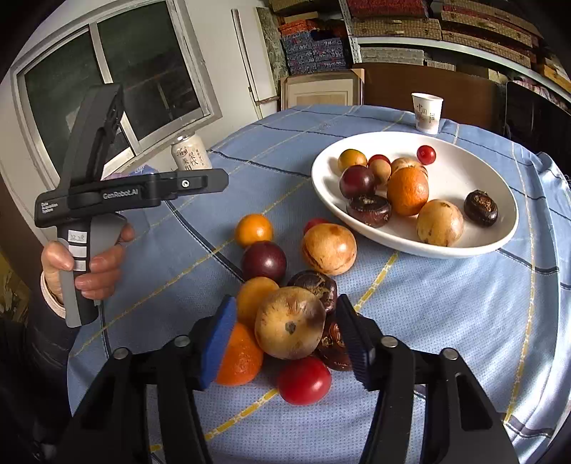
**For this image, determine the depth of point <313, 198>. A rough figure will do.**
26 centimetres

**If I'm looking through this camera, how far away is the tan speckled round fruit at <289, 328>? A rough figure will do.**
12 centimetres

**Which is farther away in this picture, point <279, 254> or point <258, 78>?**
Point <258, 78>

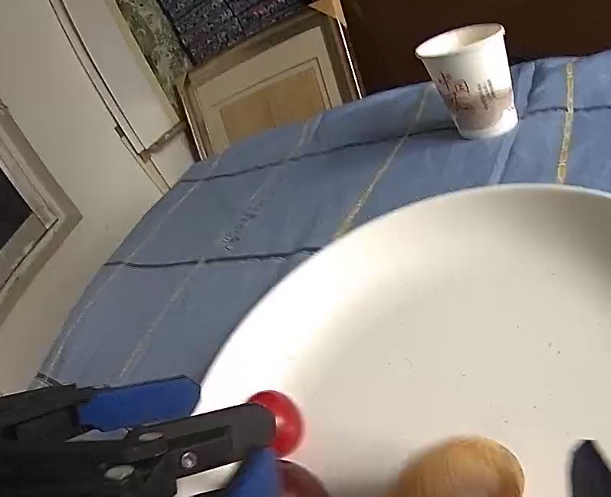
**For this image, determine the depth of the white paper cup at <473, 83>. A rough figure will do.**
33 centimetres

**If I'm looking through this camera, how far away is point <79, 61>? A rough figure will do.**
132 centimetres

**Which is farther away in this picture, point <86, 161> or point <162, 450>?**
Point <86, 161>

